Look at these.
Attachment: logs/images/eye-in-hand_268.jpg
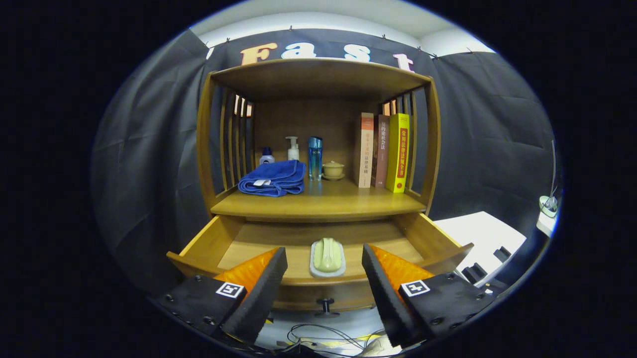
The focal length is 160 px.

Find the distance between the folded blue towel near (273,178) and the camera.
Depth: 448 millimetres.

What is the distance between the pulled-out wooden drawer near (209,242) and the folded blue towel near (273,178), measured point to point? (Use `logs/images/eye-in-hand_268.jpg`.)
It comes to 268 millimetres.

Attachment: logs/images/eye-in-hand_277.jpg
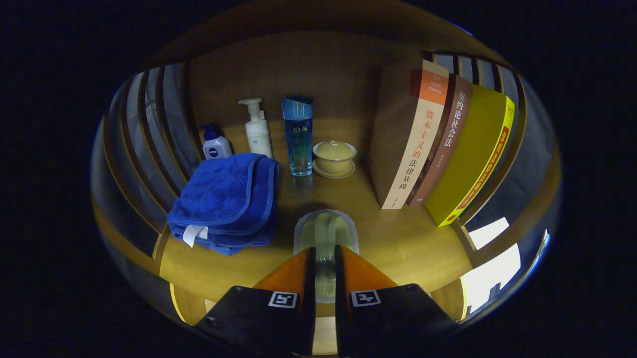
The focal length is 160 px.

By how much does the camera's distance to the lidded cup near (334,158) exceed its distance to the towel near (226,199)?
The gap is 100 millimetres.

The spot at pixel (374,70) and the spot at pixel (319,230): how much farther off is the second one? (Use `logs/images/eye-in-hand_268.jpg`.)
Roughly 189 millimetres.

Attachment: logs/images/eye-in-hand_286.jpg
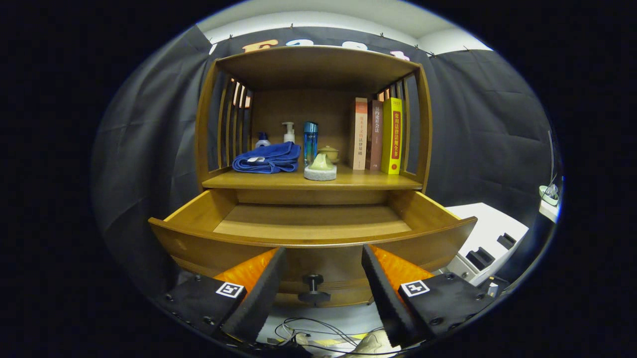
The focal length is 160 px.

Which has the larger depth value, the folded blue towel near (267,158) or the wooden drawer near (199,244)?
That would be the folded blue towel.

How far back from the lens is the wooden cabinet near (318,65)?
Its depth is about 359 millimetres.

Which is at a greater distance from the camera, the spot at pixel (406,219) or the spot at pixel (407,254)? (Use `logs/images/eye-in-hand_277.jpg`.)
The spot at pixel (406,219) sits farther back.

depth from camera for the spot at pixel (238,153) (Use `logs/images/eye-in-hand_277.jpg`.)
Estimated at 350 millimetres.

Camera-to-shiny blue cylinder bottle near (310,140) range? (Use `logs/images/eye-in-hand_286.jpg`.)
603 millimetres.

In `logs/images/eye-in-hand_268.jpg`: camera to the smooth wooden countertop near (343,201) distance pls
It's 410 millimetres away.

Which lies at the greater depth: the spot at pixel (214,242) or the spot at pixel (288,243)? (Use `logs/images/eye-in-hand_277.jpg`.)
The spot at pixel (288,243) is further.

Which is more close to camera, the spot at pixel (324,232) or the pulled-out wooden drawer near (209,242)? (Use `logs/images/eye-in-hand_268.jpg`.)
The pulled-out wooden drawer near (209,242).

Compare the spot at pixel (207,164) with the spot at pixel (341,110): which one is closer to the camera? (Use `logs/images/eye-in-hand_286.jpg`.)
The spot at pixel (207,164) is closer to the camera.

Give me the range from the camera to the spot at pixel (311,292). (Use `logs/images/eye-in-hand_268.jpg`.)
The camera is 187 millimetres from the spot at pixel (311,292).

